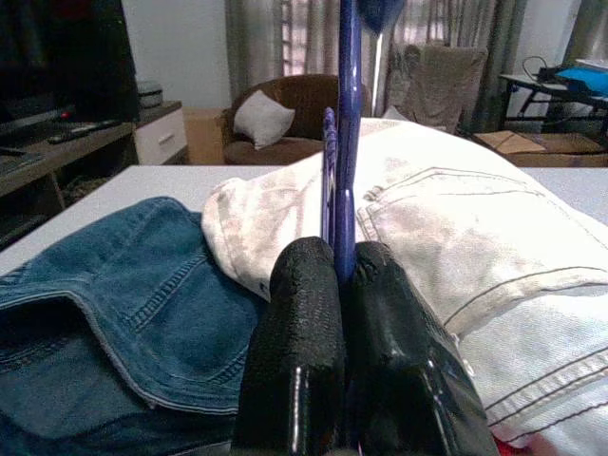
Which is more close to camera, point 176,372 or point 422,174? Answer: point 176,372
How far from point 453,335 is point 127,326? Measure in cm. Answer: 18.1
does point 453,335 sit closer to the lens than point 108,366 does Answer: yes
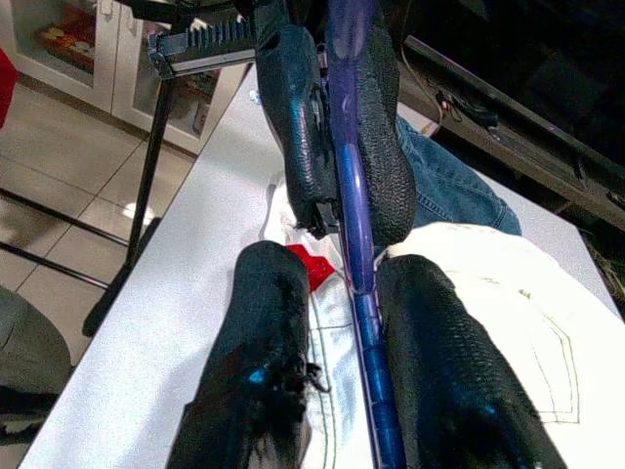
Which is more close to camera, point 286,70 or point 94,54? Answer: point 286,70
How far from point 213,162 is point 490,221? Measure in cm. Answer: 35.7
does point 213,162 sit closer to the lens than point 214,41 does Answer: no
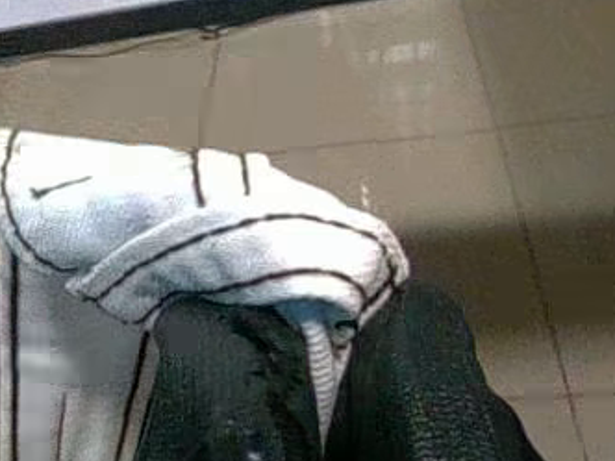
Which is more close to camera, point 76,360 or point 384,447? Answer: point 384,447
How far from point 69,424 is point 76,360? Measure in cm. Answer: 1.2
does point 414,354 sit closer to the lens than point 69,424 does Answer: yes
